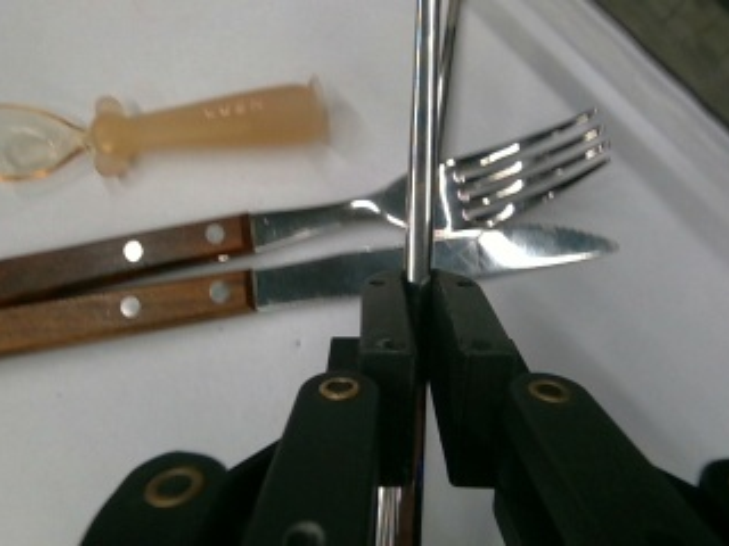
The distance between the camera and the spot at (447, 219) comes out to 15 cm.
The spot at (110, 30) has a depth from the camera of 19 cm.
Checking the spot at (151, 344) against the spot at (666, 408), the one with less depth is the spot at (666, 408).
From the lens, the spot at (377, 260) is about 15 cm away.
